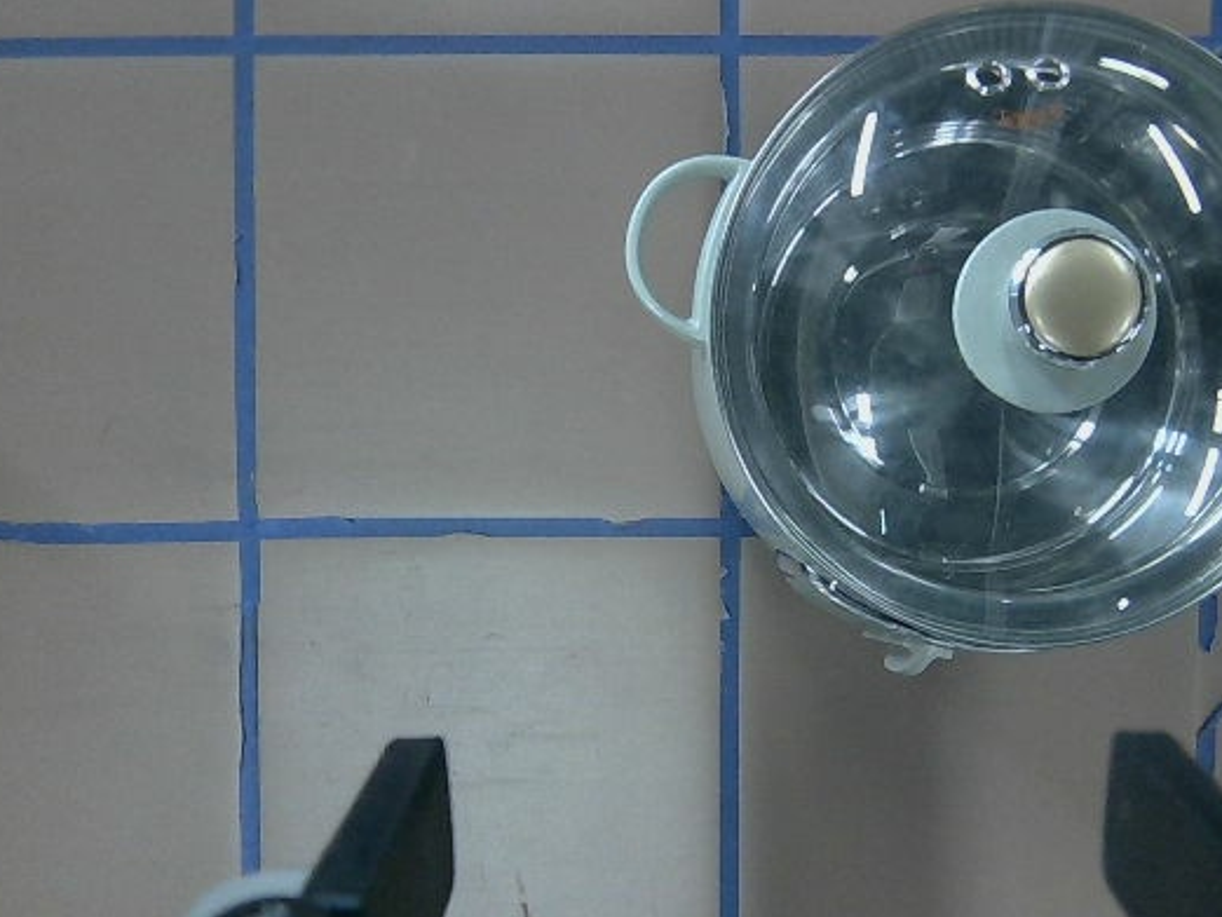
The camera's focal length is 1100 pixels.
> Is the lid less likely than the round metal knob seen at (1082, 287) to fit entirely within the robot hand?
Yes
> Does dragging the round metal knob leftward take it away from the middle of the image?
No
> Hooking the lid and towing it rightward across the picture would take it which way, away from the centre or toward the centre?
Away from the centre
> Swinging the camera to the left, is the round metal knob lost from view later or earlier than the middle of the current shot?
Earlier
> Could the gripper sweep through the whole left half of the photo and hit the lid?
No
